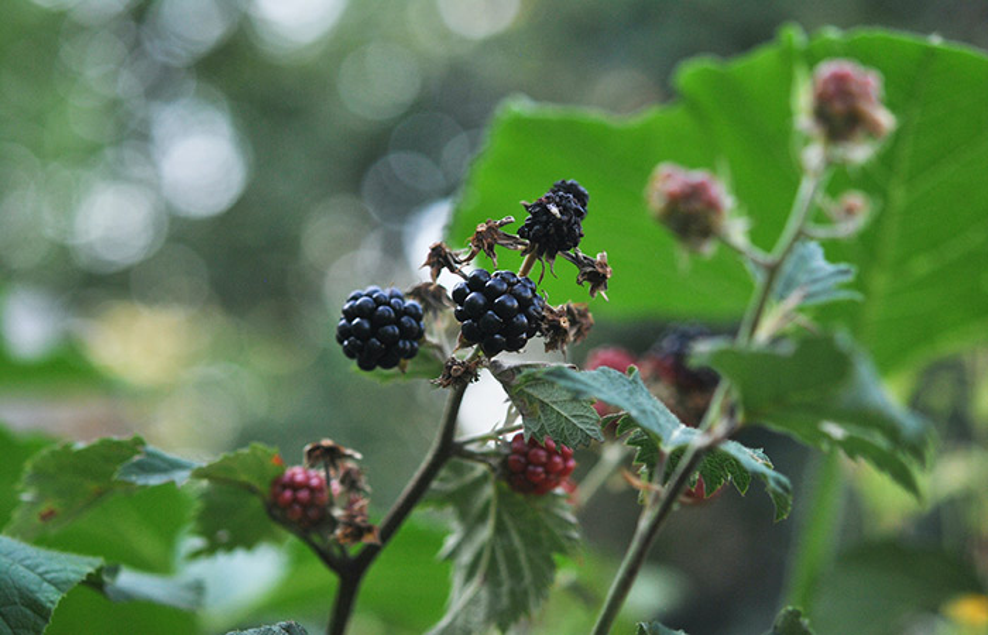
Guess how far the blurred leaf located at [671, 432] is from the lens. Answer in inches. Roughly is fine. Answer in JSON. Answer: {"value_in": 9}
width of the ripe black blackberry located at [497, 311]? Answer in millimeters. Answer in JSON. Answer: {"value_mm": 17}
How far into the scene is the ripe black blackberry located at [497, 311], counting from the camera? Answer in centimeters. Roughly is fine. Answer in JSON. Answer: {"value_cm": 24}
